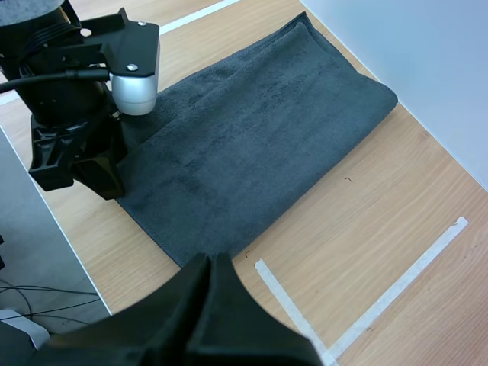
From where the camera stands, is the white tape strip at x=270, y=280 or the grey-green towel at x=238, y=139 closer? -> the white tape strip
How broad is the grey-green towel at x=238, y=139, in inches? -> 8.2 in
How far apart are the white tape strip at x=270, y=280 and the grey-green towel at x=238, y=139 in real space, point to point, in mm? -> 170 mm
